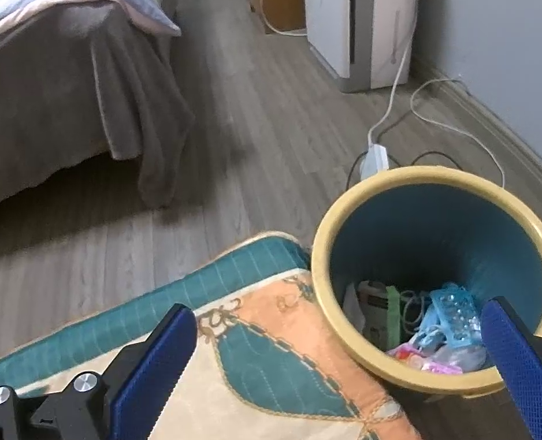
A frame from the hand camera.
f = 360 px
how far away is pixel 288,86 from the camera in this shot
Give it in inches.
42.0
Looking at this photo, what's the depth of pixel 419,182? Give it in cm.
37.8
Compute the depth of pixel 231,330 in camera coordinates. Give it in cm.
31.5
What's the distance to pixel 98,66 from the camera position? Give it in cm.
55.9
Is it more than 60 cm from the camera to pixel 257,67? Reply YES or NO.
YES
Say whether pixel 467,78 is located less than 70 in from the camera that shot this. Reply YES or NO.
YES
